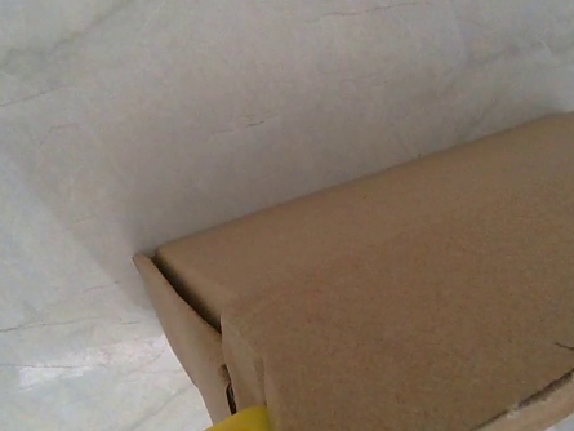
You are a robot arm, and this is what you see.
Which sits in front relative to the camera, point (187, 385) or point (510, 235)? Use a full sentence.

Between point (187, 385) and point (510, 235), the lens is nearest to point (510, 235).

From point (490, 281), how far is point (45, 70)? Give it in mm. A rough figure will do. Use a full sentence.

Taking depth into account, point (490, 281) and point (45, 70) are 190mm apart.

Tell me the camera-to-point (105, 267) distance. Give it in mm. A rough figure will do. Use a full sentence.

Relative to the camera, point (105, 267) sits at a depth of 237mm.

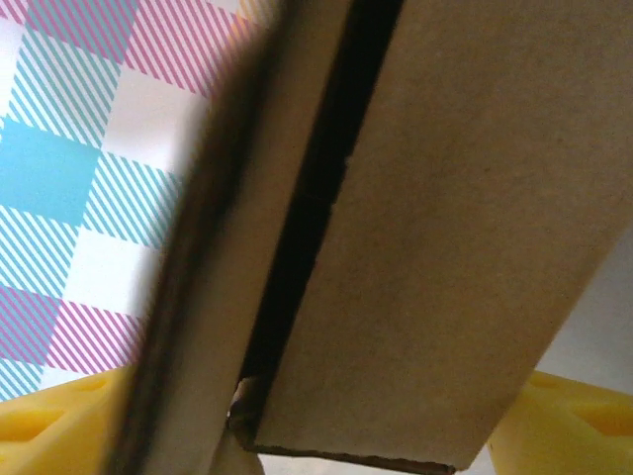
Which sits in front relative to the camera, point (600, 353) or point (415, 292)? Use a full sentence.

Between point (600, 353) and point (415, 292), the lens is nearest to point (415, 292).

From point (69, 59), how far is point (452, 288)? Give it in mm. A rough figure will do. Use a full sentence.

Taking depth into account, point (69, 59) and point (452, 288) are 445mm apart.

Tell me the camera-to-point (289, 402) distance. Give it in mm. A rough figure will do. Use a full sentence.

Relative to the camera, point (289, 402) sits at a depth of 69mm.

